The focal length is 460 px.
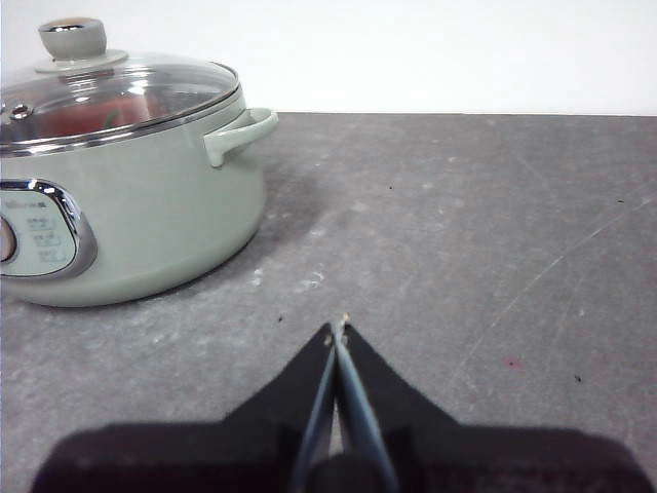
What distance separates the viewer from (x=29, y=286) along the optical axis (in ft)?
1.069

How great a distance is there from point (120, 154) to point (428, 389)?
0.795ft

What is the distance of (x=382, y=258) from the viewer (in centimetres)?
39.9

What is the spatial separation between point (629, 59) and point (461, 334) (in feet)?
1.815

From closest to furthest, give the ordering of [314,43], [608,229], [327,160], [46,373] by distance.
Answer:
1. [46,373]
2. [608,229]
3. [327,160]
4. [314,43]

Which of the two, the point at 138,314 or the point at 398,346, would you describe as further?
the point at 138,314

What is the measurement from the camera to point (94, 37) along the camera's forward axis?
35.5 cm

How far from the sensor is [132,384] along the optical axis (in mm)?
296

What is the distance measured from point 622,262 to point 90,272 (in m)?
0.398

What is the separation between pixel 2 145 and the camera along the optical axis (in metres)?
0.282

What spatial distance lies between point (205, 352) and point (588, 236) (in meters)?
0.328

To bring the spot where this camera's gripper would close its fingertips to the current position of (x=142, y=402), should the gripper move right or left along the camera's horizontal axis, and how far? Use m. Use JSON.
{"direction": "left", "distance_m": 0.119}

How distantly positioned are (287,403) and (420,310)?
26.1cm

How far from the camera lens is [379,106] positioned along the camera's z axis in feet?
2.561

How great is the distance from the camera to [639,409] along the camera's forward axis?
0.252m

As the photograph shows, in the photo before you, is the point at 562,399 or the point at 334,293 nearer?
the point at 562,399

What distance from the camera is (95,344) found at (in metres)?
0.332

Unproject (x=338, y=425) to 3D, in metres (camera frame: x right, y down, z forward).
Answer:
(0.001, 0.099, 0.255)

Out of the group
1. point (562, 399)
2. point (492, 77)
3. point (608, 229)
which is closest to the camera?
point (562, 399)

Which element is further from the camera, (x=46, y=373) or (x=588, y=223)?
(x=588, y=223)

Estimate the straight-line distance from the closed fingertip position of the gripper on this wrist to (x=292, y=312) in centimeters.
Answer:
21.6

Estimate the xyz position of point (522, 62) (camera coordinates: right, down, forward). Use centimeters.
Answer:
(27.1, -26.8, 68.2)

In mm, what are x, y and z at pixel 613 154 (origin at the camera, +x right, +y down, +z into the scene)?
(327, -107, 549)

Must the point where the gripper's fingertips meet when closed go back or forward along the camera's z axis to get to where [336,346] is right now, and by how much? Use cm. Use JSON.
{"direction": "back", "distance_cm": 2.2}

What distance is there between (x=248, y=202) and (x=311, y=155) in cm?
25.6

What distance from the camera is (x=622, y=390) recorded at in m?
0.264

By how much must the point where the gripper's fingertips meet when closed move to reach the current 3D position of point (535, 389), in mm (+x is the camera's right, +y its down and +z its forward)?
(115, 58, 135)
